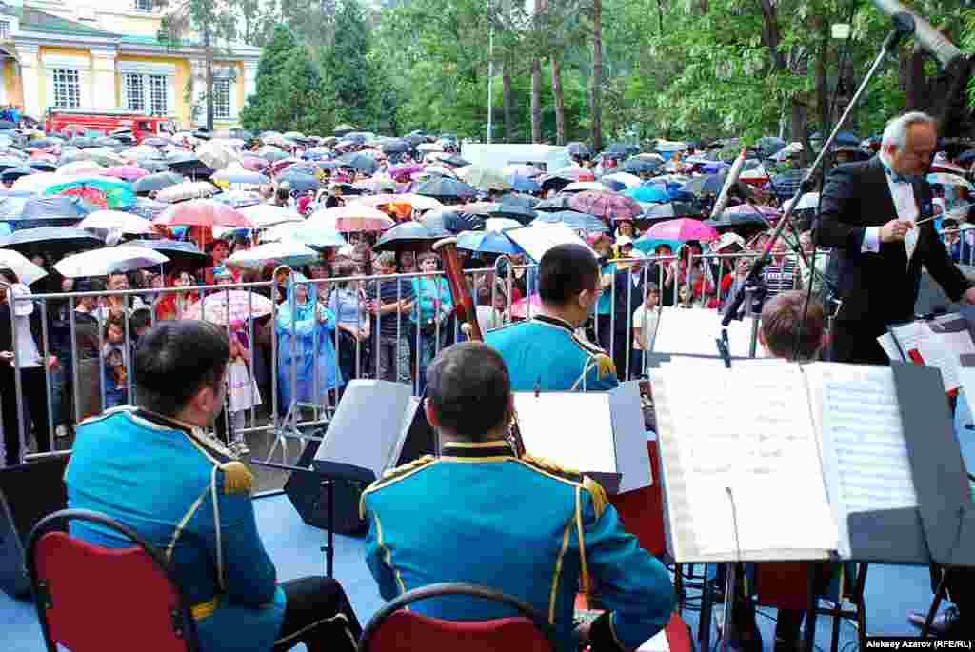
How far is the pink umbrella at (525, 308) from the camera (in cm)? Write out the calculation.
Endpoints: (510, 307), (540, 307)
True size ≈ 23.6 cm
Size in pixels = 540 − 510 = 30 px
Focal length ≈ 1120 px
Distance from the camera = focal length × true size ÷ size in pixels = 1120 × 23.6 ÷ 30 = 881.1 cm
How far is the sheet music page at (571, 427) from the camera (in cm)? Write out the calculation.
Endpoints: (519, 432), (612, 432)
True size ≈ 32.9 cm
Size in pixels = 612 − 519 = 93 px
Distance from the camera = focal length × true size ÷ size in pixels = 1120 × 32.9 ÷ 93 = 396.2 cm
